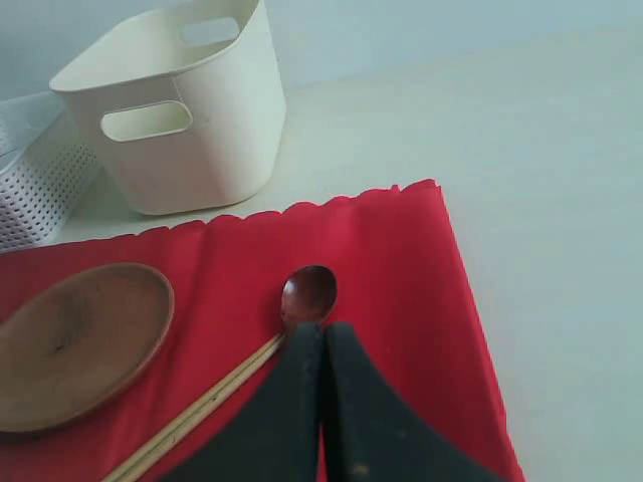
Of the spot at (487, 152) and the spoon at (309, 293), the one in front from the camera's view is the spoon at (309, 293).
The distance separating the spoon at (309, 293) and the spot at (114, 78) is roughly 34.5 cm.
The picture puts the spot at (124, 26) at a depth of 56.8 cm.
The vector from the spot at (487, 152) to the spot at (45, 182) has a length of 43.8 cm.
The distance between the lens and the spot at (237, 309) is 36.5 cm.
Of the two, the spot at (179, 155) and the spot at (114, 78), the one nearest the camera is the spot at (179, 155).
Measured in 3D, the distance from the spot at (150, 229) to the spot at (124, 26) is 25.1 cm.
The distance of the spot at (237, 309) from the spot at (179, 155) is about 16.0 cm.
